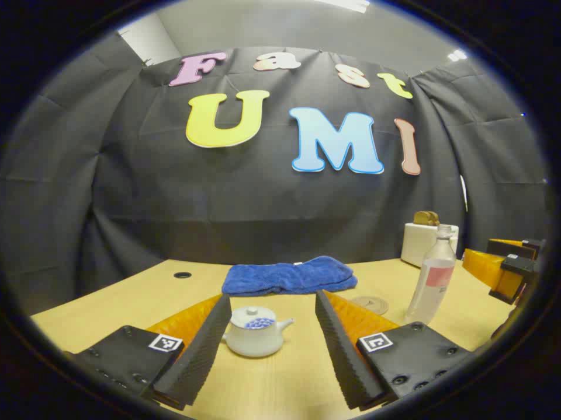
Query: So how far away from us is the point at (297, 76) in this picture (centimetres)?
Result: ~67.3 centimetres
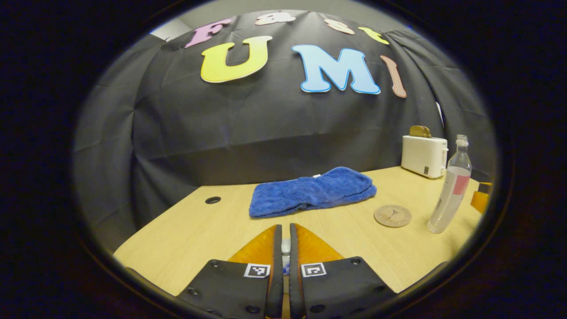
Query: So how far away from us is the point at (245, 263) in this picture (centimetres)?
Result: ~6.4 centimetres
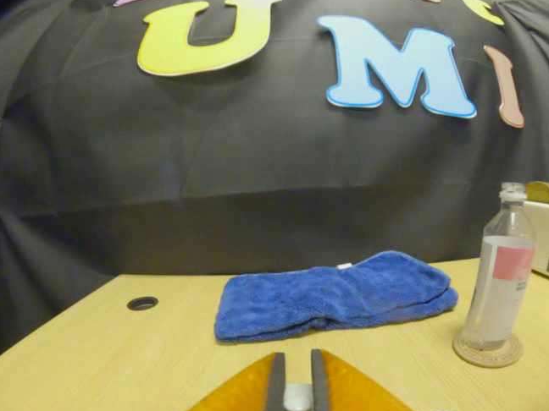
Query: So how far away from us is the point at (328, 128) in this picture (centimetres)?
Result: ~49.7 centimetres
